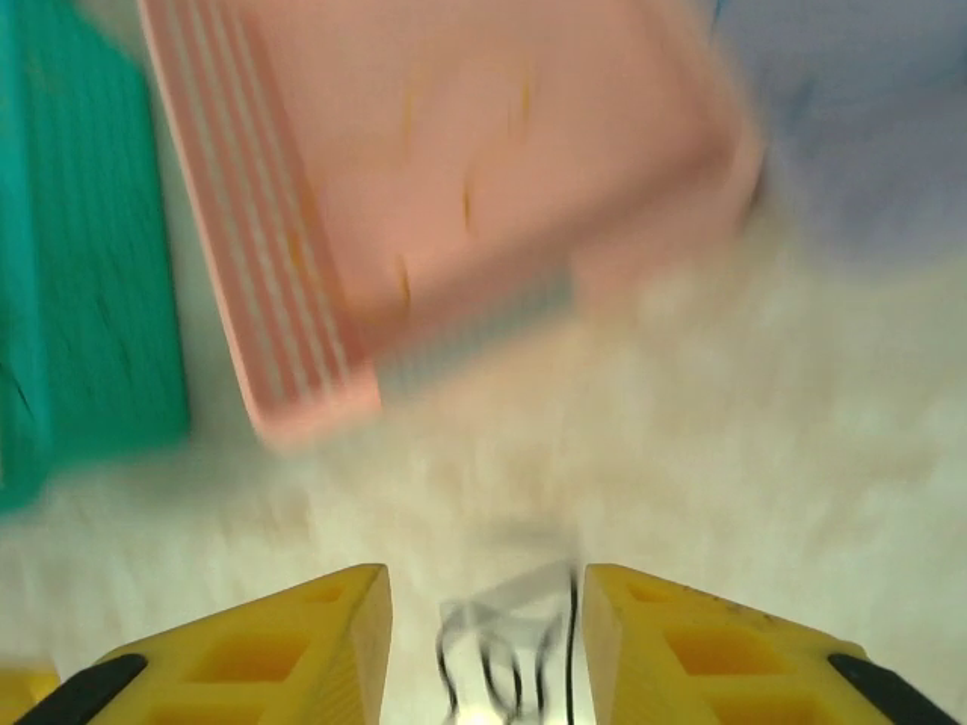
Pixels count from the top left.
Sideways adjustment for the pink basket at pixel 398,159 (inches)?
Left: 1.8 in

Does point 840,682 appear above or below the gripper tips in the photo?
Below

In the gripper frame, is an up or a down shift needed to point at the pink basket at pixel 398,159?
Up

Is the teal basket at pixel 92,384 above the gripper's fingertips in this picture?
Yes

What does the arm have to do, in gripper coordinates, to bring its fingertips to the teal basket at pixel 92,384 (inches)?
Left: 7.9 in, down: 2.6 in, forward: 8.0 in

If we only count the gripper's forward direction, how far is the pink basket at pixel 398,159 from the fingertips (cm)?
Approximately 26.4 cm

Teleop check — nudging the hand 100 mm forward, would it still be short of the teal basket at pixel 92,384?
Yes

